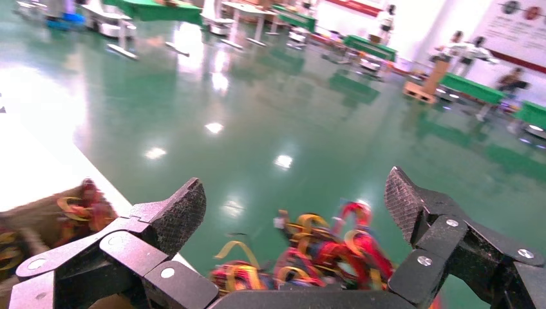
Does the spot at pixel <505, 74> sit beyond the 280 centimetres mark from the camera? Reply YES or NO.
YES
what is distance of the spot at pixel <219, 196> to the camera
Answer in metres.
Roughly 1.756 metres from the viewpoint.
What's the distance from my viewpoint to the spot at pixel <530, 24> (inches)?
About 187.1 inches from the camera.
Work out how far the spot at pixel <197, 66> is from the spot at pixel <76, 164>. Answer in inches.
About 111.1 inches.
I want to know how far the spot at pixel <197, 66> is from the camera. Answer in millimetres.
3424 millimetres from the camera.
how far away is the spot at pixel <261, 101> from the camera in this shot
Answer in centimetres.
Looks like 306.7 centimetres.
